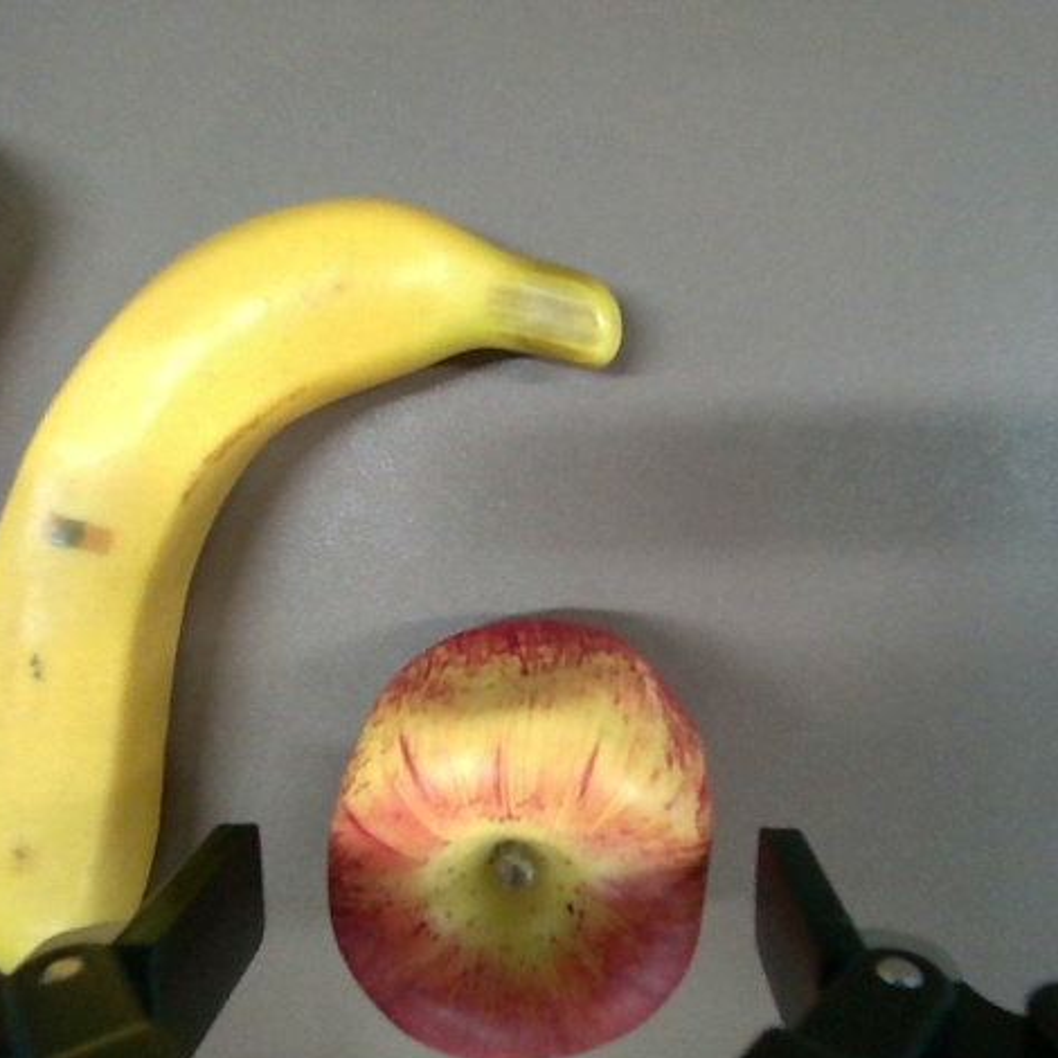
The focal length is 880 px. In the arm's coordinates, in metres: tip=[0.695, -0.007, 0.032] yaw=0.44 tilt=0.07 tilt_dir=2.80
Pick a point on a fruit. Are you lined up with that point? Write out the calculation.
Fruit: pixel (523, 820)
Where the gripper would land: (508, 879)
Error right in the picture ≈ 0.006 m
Error up in the picture ≈ 0.022 m
Picture right, in the arm's axes = (cos(yaw), sin(yaw)) = (cos(0.44), sin(0.44)) = (0.905, 0.426)
Picture up, in the arm's axes = (-sin(yaw), cos(yaw)) = (-0.426, 0.905)
Move = error right × picture right + error up × picture up = 0.006 × (0.905, 0.426) + 0.022 × (-0.426, 0.905) = (-0.004, 0.022) m
Target = tip + move = (0.695, -0.007) + (-0.004, 0.022) = (0.691, 0.015) m
Length of the move = √((-0.004)² + 0.022²) = 0.022 m
Lined up (within 0.02 m)? 0.022 ≥ 0.02, so no
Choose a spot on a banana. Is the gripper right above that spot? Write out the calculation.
Banana: pixel (314, 302)
Where the gripper would land: (508, 879)
Error right in the picture ≈ -0.034 m
Error up in the picture ≈ 0.109 m
Picture right, in the arm's axes = (cos(yaw), sin(yaw)) = (cos(0.44), sin(0.44)) = (0.905, 0.426)
Picture up, in the arm's axes = (-sin(yaw), cos(yaw)) = (-0.426, 0.905)
Move = error right × picture right + error up × picture up = -0.034 × (0.905, 0.426) + 0.109 × (-0.426, 0.905) = (-0.077, 0.084) m
Target = tip + move = (0.695, -0.007) + (-0.077, 0.084) = (0.618, 0.077) m
Length of the move = √((-0.077)² + 0.084²) = 0.114 m
Lined up (within 0.02 m)? 0.114 ≥ 0.02, so no
